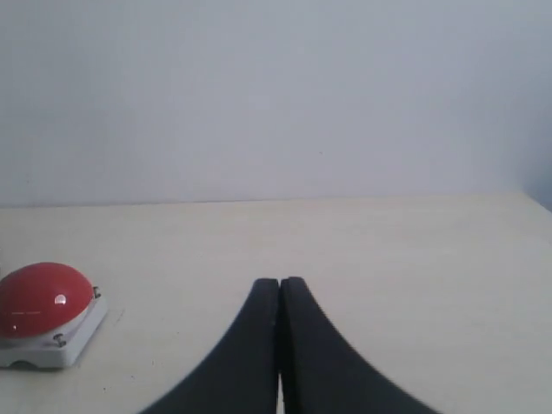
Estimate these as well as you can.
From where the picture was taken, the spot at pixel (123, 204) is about 27 in away.
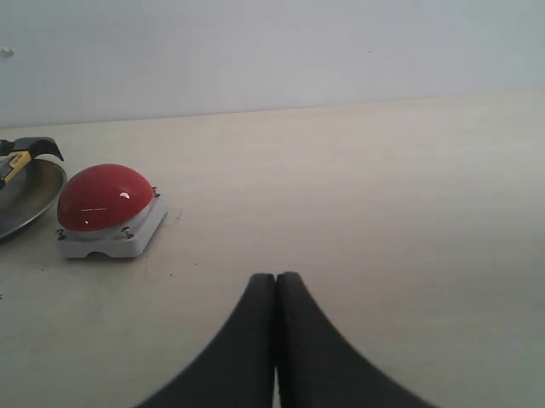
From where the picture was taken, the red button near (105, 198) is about 15 in away.
